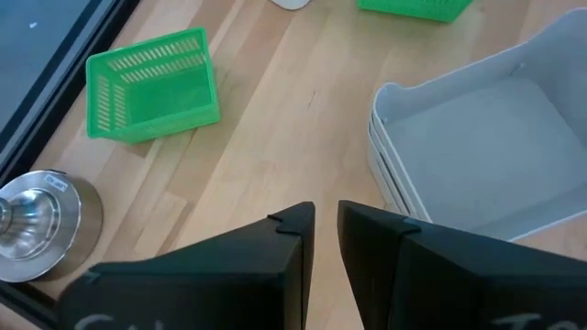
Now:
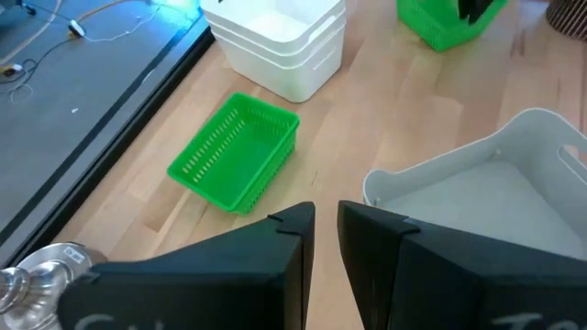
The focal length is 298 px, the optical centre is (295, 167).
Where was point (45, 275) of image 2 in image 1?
[28, 204]
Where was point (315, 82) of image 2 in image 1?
out of view
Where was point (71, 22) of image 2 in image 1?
out of view
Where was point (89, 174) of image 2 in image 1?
[58, 95]
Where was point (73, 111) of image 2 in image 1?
[33, 25]
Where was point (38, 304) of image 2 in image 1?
[26, 232]
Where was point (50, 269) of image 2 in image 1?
[33, 197]
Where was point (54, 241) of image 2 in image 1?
[34, 167]
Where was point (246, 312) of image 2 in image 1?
on the gripper
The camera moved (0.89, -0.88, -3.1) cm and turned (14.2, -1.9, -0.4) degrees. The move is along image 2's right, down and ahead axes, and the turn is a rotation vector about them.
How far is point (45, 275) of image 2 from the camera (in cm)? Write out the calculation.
Same point in image 1: (28, 204)
Lens distortion: small
Corrected for the turn = (28, 204) rotated by (-14.2, 1.9, 0.4) degrees = (29, 279)
Shift in x = 29 - 45 = -16 px
Pixels from centre = 29 - 295 = -266 px
Depth = (focal length * move right - pixels from centre * move ahead) / shift = (298 * 0.89 - (-266) * (-3.1)) / (-16) = (265.22 - 824.6) / (-16) = -559.38 / (-16) = 35.0 cm
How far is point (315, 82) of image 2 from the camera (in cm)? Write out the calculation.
Same point in image 1: out of view, so can't triangulate
Estimated depth: about 47.1 cm
